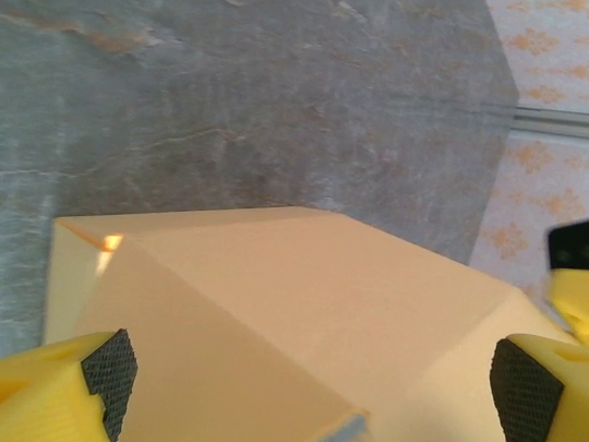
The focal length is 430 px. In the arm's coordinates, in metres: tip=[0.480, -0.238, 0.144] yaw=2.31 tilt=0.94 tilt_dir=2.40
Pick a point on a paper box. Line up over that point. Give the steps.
Paper box: at (285, 326)
Where the gripper would land: (85, 234)
Gap right in the image ≈ 0.014 m
Gap up in the image ≈ -0.013 m
Image right, in the arm's axes = (cos(yaw), sin(yaw)) = (cos(2.31), sin(2.31)) = (-0.674, 0.739)
Image up, in the arm's axes = (-sin(yaw), cos(yaw)) = (-0.739, -0.674)
Move = gap right × image right + gap up × image up = 0.014 × (-0.674, 0.739) + (-0.013) × (-0.739, -0.674) = (0.000, 0.019) m
New position = tip + move = (0.480, -0.238) + (0.000, 0.019) = (0.480, -0.219) m
Distance to move = √(0.000² + 0.019²) = 0.019 m
Already lined up (within 0.02 m)? 0.019 < 0.02, so yes
